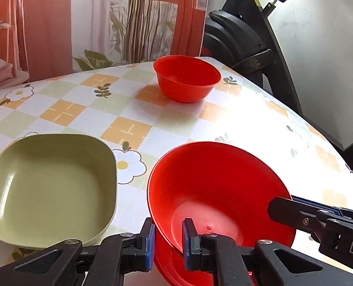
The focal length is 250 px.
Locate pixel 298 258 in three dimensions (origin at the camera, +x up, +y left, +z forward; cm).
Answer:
(-4.1, -4.5, 7.6)

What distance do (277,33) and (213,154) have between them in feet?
3.121

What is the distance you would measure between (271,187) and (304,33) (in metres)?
0.910

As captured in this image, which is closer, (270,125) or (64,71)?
(270,125)

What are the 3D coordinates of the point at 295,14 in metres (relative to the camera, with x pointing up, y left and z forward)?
(0.529, -0.480, 0.832)

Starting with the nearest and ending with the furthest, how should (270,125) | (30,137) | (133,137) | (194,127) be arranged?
(30,137), (133,137), (194,127), (270,125)

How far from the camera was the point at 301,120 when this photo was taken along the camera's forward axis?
1.670 ft

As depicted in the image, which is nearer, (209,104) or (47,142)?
(47,142)

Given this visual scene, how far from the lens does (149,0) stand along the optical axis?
0.574 metres

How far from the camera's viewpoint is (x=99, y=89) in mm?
429

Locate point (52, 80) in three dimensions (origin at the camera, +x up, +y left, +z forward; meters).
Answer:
(0.127, 0.240, 0.439)

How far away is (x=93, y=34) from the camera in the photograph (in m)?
0.558

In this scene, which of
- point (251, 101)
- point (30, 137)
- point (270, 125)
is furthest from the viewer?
point (251, 101)

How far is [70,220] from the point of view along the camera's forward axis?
0.782 feet

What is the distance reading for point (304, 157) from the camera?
39.3 centimetres

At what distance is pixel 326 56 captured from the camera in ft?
2.643

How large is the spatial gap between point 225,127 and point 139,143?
149 millimetres

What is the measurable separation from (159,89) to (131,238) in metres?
0.377

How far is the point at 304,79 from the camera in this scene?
917 millimetres

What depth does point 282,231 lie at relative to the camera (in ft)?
0.579

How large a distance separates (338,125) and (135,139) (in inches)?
34.41

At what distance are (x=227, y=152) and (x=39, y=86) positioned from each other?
1.265ft

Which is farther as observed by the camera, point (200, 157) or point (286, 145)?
point (286, 145)
